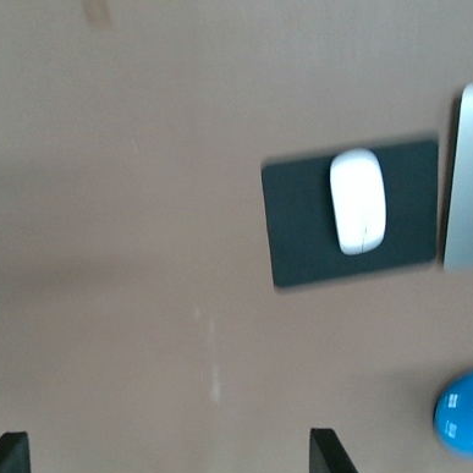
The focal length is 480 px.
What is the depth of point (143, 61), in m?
0.484
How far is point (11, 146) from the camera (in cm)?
50.1
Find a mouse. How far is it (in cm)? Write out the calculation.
Position in the image: (357, 175)
Edge pixels: (334, 205), (384, 197)
Apparent size = √((384 − 334)² + (205 − 197)²) = 51 px
Actual size ≈ 5.9 cm
Distance from the camera = focal length × actual size ÷ apparent size = 480 × 5.9 ÷ 51 = 55.5 cm
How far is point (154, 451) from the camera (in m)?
0.660
